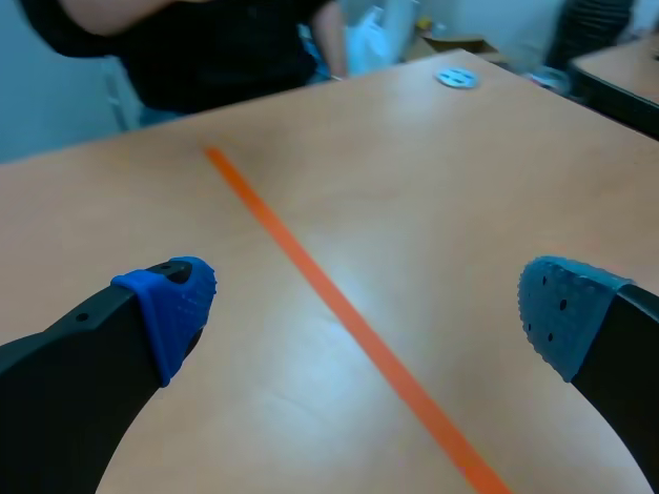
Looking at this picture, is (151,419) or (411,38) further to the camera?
(411,38)

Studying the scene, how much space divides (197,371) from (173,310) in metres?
0.262

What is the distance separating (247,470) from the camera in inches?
11.23

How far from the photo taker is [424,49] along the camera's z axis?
6.201 feet

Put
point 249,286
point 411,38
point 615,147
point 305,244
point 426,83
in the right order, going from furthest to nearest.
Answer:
point 411,38 → point 426,83 → point 615,147 → point 305,244 → point 249,286

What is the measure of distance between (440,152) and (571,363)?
0.511 m

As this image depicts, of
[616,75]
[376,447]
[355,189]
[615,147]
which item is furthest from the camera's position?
[616,75]

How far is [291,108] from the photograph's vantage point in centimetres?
63.4

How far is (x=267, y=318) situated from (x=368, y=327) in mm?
91

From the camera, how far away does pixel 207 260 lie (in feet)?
1.371

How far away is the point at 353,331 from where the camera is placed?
1.201 feet

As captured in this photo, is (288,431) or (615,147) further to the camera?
(615,147)

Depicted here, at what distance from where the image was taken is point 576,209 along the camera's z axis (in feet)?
1.644

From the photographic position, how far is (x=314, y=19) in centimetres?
89.0

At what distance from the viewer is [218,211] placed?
0.469 m

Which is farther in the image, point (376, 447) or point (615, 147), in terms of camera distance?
point (615, 147)

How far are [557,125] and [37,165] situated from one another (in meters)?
0.736

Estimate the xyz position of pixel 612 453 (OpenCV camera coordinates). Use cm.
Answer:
(21.2, 15.5, 30.0)

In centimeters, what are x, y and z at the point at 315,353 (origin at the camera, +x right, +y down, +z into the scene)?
(-1.2, 9.1, 35.0)

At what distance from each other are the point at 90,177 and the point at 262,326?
0.310 meters

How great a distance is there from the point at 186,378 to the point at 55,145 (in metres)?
0.906

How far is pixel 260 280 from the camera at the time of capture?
403 mm

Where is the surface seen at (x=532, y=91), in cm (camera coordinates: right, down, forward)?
(35.5, -27.2, 71.9)
